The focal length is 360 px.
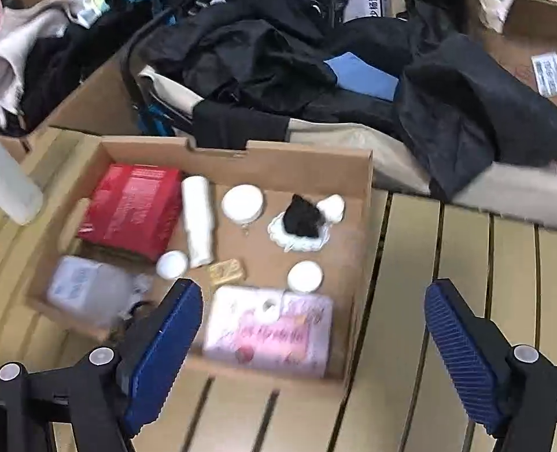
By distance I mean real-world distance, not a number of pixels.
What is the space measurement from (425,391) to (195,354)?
206 mm

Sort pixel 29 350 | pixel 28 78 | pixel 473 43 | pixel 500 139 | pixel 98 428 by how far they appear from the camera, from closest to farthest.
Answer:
pixel 98 428 → pixel 473 43 → pixel 500 139 → pixel 29 350 → pixel 28 78

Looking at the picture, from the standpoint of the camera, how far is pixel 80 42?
0.51m

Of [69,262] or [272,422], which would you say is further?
[69,262]

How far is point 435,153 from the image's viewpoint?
0.34m

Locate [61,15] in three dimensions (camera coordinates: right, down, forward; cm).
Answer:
(-48.5, -42.8, 55.9)

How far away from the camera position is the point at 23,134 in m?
0.54

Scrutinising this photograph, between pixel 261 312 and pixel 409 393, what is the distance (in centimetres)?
14.7

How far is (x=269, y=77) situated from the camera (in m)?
0.45

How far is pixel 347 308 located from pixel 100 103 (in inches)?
23.56

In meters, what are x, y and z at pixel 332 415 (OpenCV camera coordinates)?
(0.041, 0.163, 0.269)

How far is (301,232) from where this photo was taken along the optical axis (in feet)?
1.11

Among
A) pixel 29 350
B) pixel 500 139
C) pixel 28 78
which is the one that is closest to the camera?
pixel 500 139

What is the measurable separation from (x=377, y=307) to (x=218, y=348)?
14.6 cm

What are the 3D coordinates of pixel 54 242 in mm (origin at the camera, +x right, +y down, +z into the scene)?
(-244, 24, 331)

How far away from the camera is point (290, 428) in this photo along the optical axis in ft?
0.88

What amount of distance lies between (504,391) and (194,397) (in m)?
0.29

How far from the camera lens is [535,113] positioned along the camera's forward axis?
25.2 centimetres

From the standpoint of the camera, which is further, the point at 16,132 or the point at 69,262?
the point at 16,132

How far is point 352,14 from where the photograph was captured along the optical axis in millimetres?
627

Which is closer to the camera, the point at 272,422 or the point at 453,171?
the point at 272,422

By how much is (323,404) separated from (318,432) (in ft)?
0.08

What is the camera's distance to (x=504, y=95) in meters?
0.26
